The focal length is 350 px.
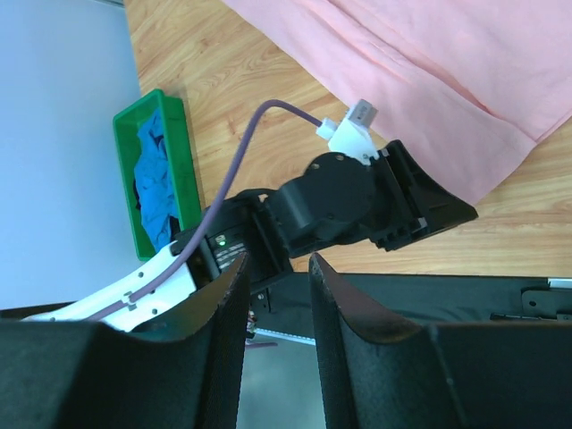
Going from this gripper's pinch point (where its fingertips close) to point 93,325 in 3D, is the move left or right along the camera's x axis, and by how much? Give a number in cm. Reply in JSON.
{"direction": "left", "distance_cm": 1.8}

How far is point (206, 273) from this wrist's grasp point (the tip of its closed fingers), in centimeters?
16.4

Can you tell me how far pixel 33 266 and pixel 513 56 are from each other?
2.971 ft

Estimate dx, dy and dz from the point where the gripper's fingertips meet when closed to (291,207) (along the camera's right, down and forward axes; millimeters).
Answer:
(8, -24, 98)

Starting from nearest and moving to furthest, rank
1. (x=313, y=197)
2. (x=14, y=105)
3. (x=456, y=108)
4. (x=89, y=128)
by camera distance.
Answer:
(x=313, y=197)
(x=456, y=108)
(x=14, y=105)
(x=89, y=128)

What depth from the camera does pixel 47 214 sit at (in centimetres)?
76.2

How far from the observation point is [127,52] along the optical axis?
3.029ft

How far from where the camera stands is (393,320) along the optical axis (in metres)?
0.078

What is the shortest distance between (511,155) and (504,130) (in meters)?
0.028

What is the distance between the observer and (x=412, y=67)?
41.9 cm

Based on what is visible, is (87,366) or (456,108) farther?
(456,108)

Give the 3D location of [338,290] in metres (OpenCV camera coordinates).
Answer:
(0.016, 0.022, 0.099)

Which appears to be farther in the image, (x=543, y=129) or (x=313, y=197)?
(x=543, y=129)

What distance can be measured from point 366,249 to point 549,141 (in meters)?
0.254

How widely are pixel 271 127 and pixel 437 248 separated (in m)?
0.333

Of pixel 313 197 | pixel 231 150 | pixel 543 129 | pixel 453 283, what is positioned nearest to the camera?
pixel 313 197

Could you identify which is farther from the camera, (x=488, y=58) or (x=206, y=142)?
(x=206, y=142)

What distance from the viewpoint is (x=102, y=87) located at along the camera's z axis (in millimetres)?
870

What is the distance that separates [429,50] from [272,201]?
28.8cm

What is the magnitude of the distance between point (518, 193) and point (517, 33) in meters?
0.165

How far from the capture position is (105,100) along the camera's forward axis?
2.864 feet

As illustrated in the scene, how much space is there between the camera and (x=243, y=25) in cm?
60.6

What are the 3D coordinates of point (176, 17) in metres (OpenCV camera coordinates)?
(-0.226, -0.419, 0.734)

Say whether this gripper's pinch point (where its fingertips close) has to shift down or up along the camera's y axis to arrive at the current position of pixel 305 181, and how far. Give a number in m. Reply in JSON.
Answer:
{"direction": "up", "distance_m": 0.042}

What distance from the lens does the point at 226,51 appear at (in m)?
0.647

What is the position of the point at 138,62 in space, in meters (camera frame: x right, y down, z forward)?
(-0.366, -0.383, 0.872)

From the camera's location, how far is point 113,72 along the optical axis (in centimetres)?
89.5
